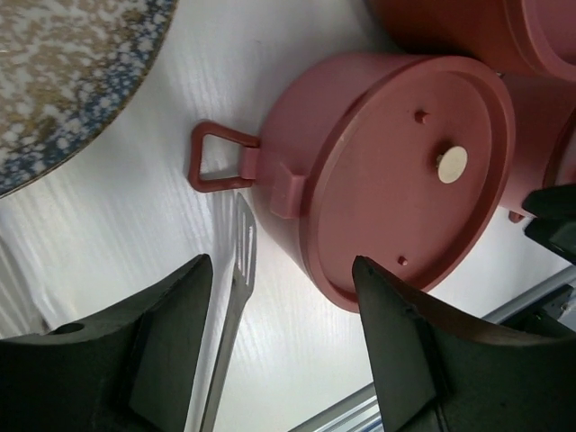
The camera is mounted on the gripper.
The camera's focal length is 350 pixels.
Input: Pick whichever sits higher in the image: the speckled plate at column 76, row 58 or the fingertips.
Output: the speckled plate at column 76, row 58
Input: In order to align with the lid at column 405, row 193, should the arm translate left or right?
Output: right
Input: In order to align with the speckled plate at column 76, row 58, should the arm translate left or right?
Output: left
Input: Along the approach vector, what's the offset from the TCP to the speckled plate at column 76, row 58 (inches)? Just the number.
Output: 2.3
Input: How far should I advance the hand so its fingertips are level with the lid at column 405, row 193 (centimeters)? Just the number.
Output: 5.2
